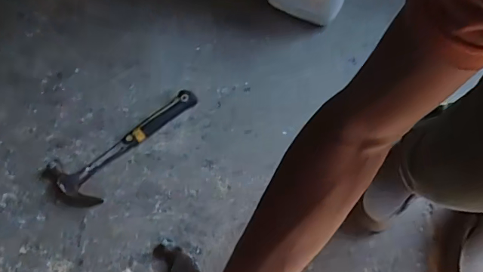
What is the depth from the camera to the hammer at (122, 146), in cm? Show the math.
Edge pixels: (43, 177), (195, 95)
Physical size across the view ≈ 35.3 cm
Apparent size = √((195 − 43)² + (177 − 95)²) = 173 px
Focal length ≈ 420 px
Depth = focal length × physical size / apparent size = 420 × 35.3 / 173 = 85.7 cm
